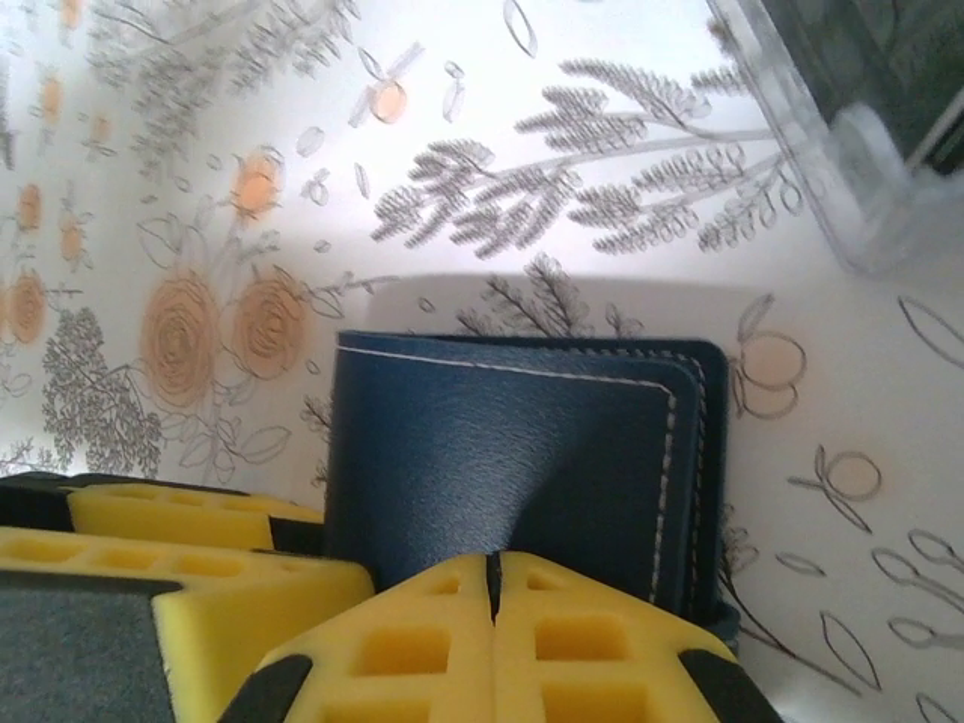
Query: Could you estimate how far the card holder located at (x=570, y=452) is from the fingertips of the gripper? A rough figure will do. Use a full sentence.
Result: The gap between the jaw tips and the card holder located at (x=570, y=452) is about 25 millimeters.
